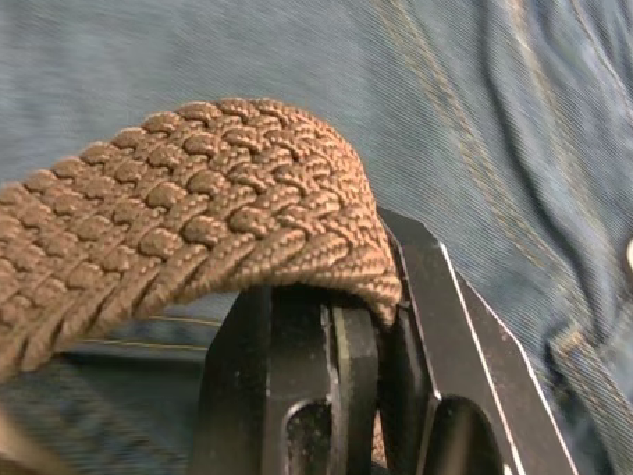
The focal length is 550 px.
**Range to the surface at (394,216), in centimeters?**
Around 8.1 cm.

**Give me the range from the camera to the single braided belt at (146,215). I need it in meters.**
0.063 m, roughly.

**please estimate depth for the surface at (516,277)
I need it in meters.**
I'd estimate 0.184 m.

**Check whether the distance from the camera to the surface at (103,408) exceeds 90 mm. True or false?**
true

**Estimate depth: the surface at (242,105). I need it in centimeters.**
The camera is 7.1 cm from the surface at (242,105).

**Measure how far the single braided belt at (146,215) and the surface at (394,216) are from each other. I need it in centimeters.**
About 3.5 cm.

